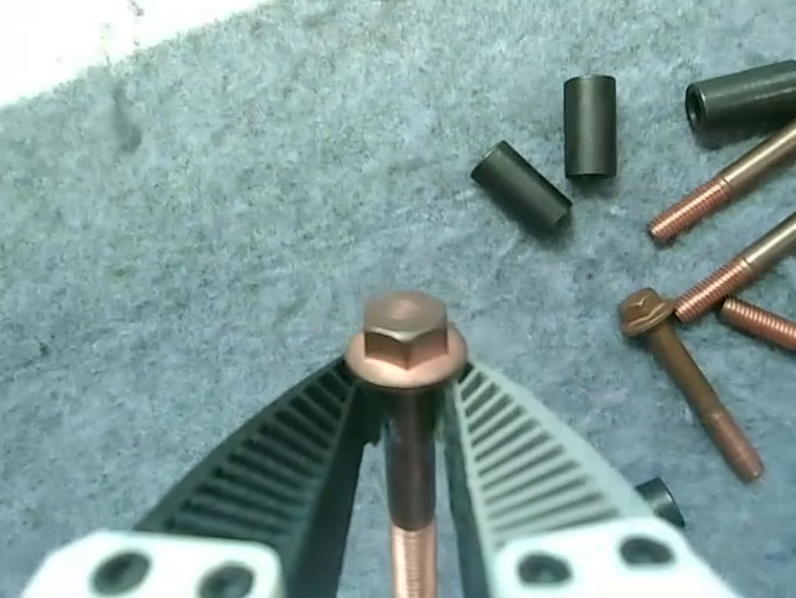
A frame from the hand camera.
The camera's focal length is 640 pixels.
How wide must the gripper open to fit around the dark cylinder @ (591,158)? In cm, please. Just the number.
1.7
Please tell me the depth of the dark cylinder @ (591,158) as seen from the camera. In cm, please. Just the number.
21.6
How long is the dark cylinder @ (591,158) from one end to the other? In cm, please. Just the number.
3.4
